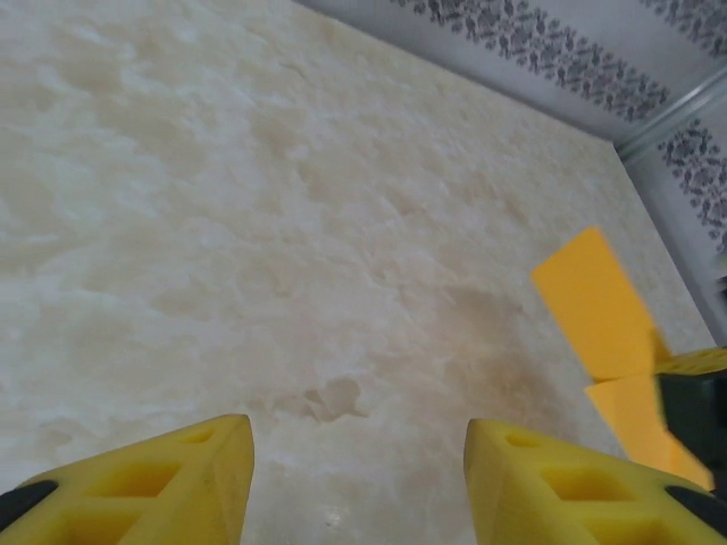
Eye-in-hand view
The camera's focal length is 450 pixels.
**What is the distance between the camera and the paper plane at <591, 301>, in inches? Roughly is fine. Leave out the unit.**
12

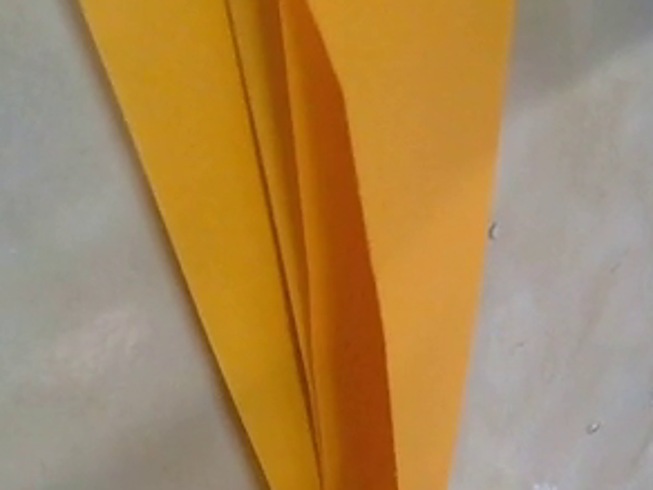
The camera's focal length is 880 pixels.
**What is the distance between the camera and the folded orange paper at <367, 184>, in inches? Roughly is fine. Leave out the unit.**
3

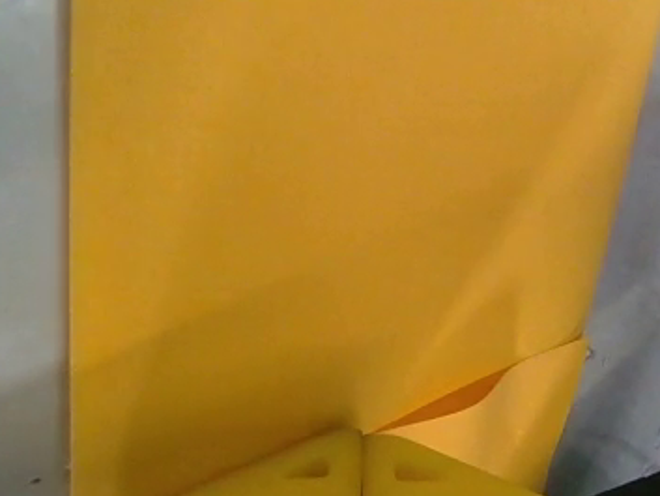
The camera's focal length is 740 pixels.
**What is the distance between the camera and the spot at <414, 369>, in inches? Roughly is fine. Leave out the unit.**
4

